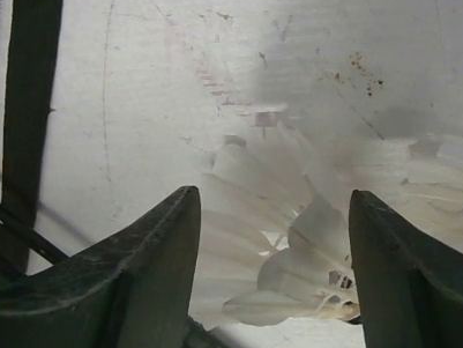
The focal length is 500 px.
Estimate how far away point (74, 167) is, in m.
0.207
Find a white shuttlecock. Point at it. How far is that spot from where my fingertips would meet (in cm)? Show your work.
Where the fingertips would meet: pixel (272, 195), depth ≈ 14.9 cm
White shuttlecock: pixel (274, 274), depth ≈ 14.3 cm
Forward = object depth - fingertip depth = 14.3 - 14.9 = -0.6 cm
Right of the fingertips ≈ 0.1 cm
Down from the fingertips ≈ 2.2 cm
Distance = sqrt(forward^2 + right^2 + down^2) = sqrt((-0.6)^2 + 0.1^2 + 2.2^2) = 2.3 cm
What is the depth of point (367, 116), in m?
0.164
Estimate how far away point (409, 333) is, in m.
0.078
